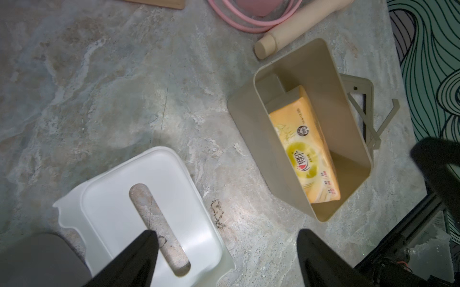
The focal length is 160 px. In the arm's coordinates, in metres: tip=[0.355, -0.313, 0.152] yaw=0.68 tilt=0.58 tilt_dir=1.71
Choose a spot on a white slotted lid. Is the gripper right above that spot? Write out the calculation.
White slotted lid: pixel (124, 199)
Where the gripper would land: (195, 187)
Offset right in the image ≈ -0.087 m
Offset up in the image ≈ -0.007 m
Image right, in the arm's axes = (cos(yaw), sin(yaw)) = (cos(0.68), sin(0.68)) = (0.778, 0.629)
Image up, in the arm's axes = (-sin(yaw), cos(yaw)) = (-0.629, 0.778)
Move = offset right × image right + offset up × image up = -0.087 × (0.778, 0.629) + (-0.007) × (-0.629, 0.778) = (-0.063, -0.060) m
New position = tip + move = (0.355, -0.313) + (-0.063, -0.060) = (0.292, -0.373) m
Distance to move = √((-0.063)² + (-0.060)²) = 0.087 m
Lined up (within 0.02 m)? 0.087 ≥ 0.02, so no
